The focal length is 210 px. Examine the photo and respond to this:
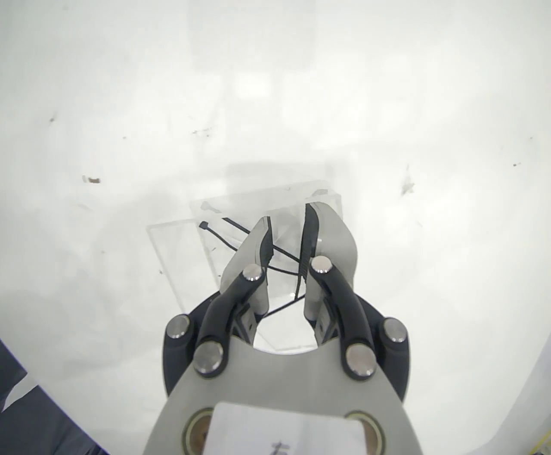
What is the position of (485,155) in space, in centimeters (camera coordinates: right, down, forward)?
(13.1, -4.1, 12.7)

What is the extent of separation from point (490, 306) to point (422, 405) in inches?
5.59

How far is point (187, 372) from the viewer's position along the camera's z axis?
0.055 m

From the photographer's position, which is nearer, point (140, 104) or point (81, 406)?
point (140, 104)

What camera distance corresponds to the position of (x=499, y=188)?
0.441 ft

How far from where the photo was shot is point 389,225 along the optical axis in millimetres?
140

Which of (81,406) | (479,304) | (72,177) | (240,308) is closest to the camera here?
(240,308)

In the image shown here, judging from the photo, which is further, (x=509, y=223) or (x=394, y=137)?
(x=509, y=223)

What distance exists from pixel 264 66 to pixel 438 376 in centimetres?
30.9

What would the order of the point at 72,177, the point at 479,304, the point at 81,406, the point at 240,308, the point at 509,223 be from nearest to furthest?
1. the point at 240,308
2. the point at 72,177
3. the point at 509,223
4. the point at 479,304
5. the point at 81,406

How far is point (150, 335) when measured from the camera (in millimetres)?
166

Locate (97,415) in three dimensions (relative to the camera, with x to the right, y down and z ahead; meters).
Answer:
(-0.225, 0.238, 0.212)

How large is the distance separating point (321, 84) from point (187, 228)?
11.8 cm

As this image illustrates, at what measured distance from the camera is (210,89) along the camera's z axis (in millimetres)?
109

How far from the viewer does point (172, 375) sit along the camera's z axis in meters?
0.059

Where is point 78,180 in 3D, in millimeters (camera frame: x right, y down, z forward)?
(-132, -25, 122)

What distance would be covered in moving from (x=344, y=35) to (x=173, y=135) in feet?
0.352

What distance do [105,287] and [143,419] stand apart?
0.620 ft

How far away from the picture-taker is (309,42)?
10.4 centimetres

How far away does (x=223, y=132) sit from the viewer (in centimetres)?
11.7

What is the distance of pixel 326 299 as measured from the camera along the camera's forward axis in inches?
3.10

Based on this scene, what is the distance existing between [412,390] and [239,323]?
0.244 metres

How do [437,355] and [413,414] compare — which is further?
[413,414]
